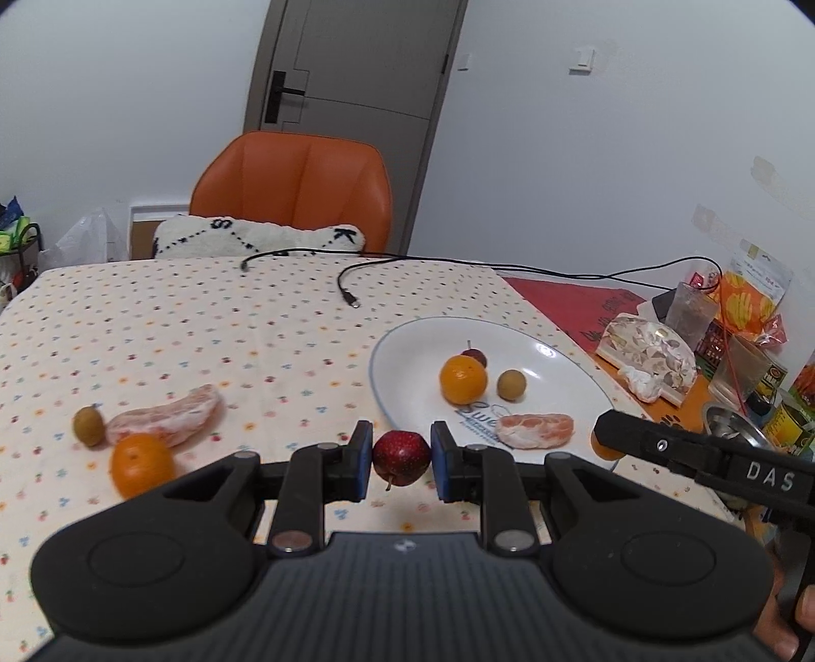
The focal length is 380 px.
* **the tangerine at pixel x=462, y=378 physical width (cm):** 4
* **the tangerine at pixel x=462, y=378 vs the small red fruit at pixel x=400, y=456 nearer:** small red fruit
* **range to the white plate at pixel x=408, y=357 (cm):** 31
